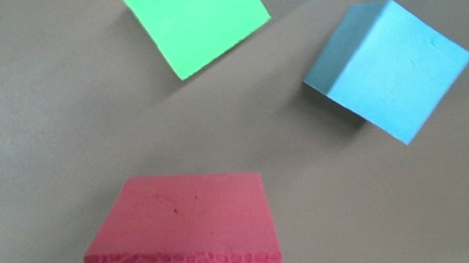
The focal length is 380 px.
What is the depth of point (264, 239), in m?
0.113
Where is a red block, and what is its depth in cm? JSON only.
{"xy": [183, 257], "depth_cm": 10.5}
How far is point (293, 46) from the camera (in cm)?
26.3
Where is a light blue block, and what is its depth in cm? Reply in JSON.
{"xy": [385, 65], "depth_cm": 21.5}
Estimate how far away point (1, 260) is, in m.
0.295
